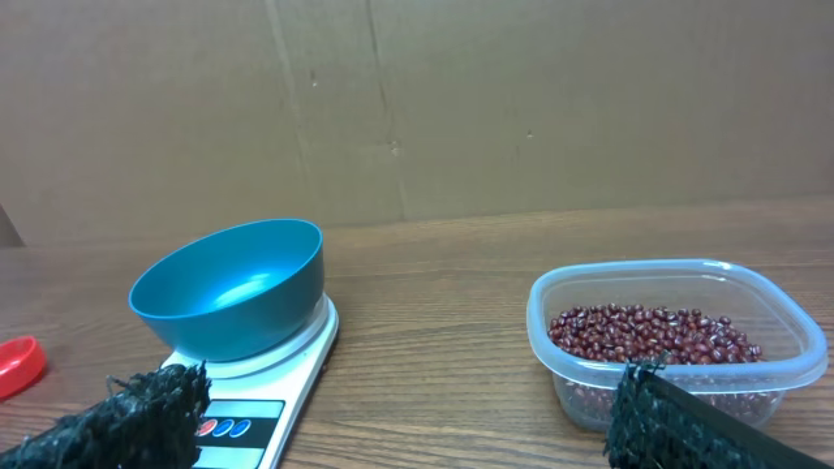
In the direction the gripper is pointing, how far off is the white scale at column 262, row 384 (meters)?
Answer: 0.186
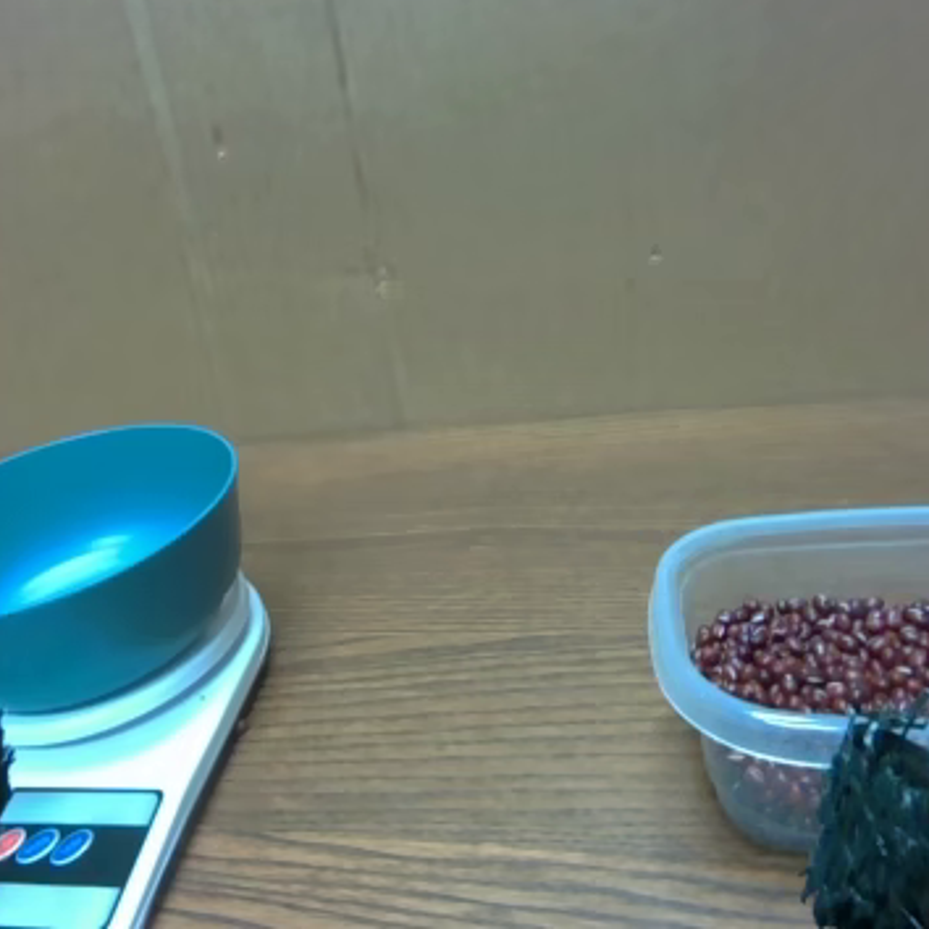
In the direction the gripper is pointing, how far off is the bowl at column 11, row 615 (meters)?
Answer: 0.179
